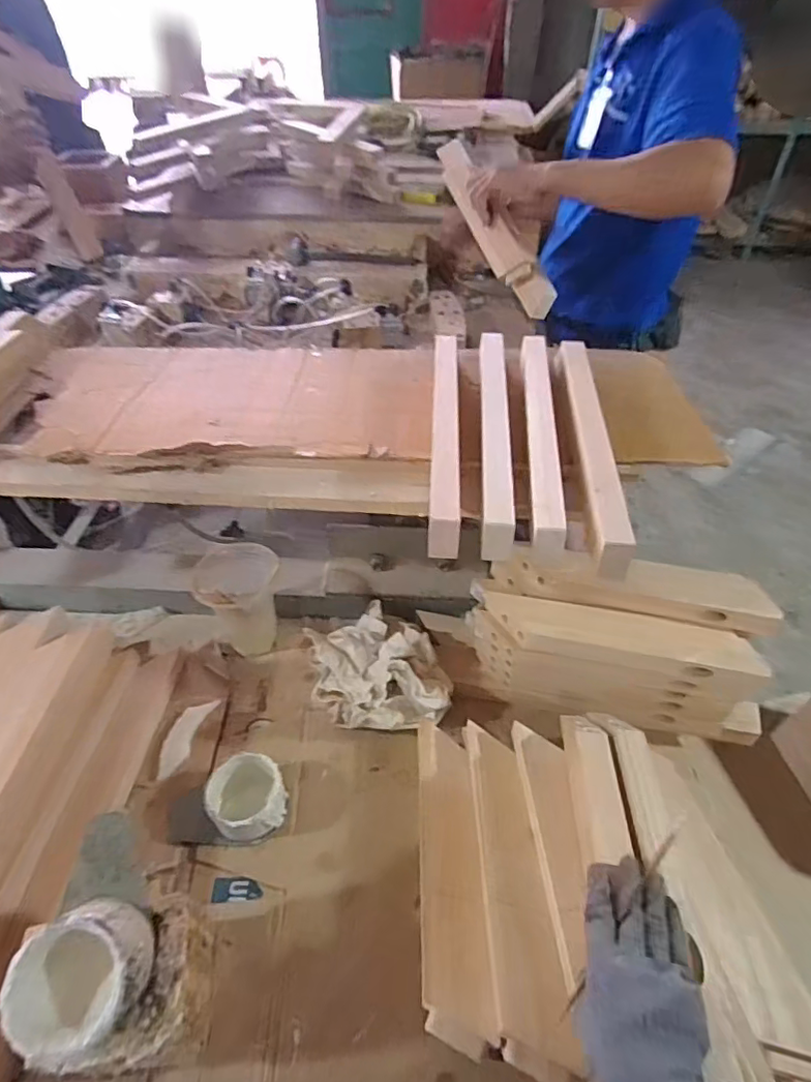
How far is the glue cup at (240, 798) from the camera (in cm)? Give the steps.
Edge pixels: (245, 752), (245, 843)
Physical span ≈ 10.5 cm
Apparent span = 843 − 752 = 91 px
Focal length ≈ 580 px
Distance = focal length × physical span / apparent span = 580 × 10.5 / 91 = 66.9 cm
